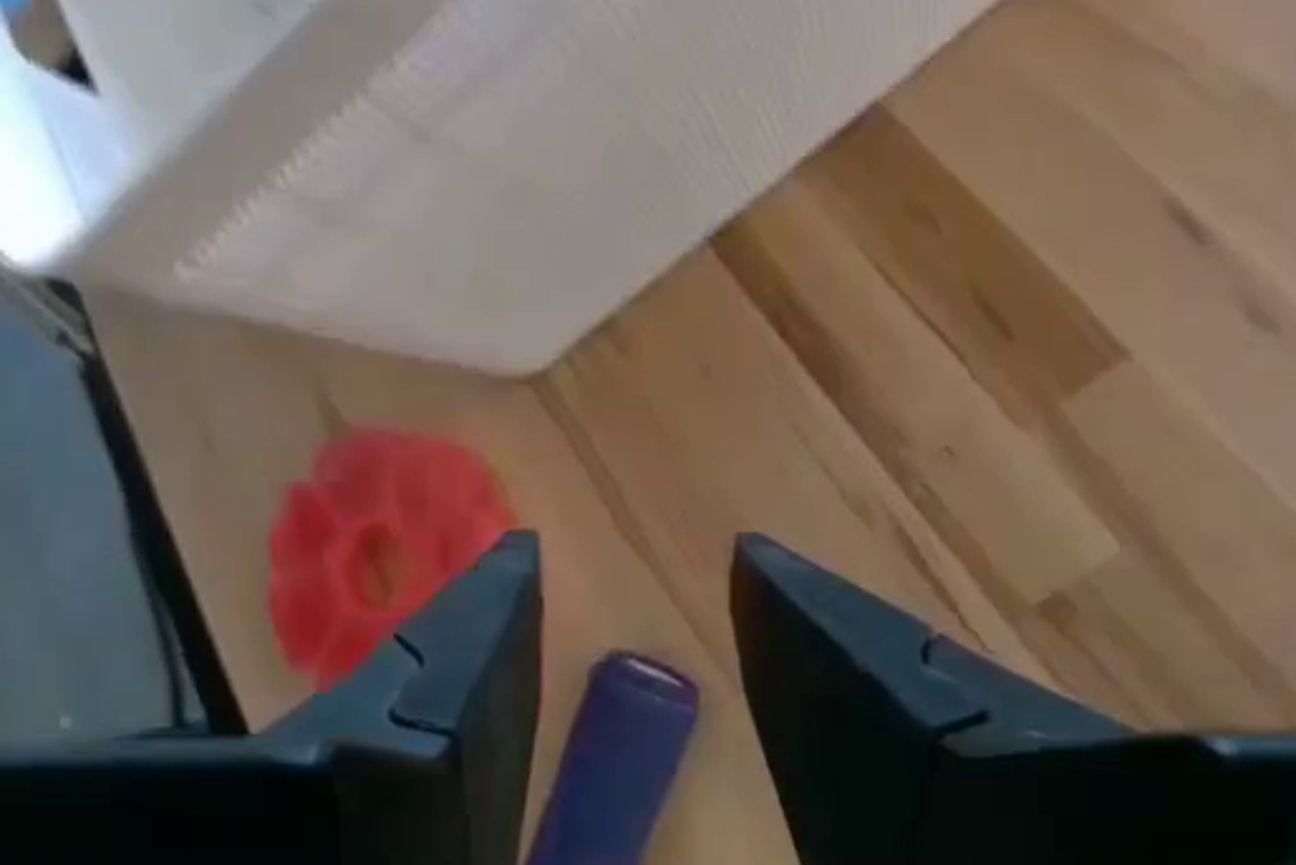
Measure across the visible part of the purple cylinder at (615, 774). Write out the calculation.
Actual size ≈ 4.1 cm
Edges: (563, 757), (668, 792)
Size in the image = √((668 − 563)² + (792 − 757)²) = 111 px
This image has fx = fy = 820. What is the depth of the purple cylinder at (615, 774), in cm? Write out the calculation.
Distance from the camera = focal length × actual size ÷ size in the image = 820 × 4.1 ÷ 111 = 30.3 cm
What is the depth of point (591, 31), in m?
0.191
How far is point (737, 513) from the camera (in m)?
0.318
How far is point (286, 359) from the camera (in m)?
0.430
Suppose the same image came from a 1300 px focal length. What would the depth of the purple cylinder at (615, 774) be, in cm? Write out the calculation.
Distance from the camera = focal length × actual size ÷ size in the image = 1300 × 4.1 ÷ 111 = 48.0 cm
